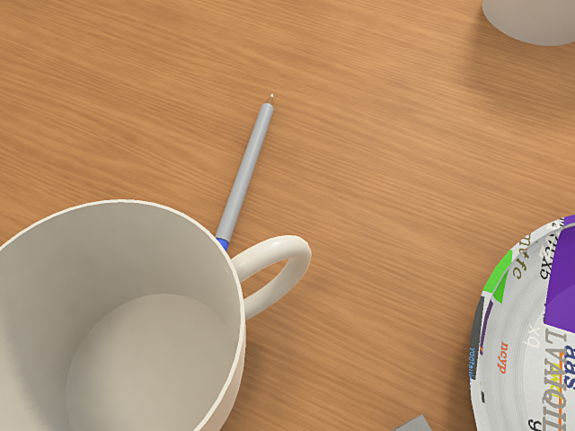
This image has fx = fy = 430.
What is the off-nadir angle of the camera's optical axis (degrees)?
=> 31
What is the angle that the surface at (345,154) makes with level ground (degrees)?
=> 0
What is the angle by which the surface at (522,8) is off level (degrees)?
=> 90
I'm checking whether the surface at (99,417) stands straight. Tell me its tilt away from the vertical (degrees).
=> 90
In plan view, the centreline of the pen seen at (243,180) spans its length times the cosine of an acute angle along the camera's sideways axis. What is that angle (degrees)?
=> 77
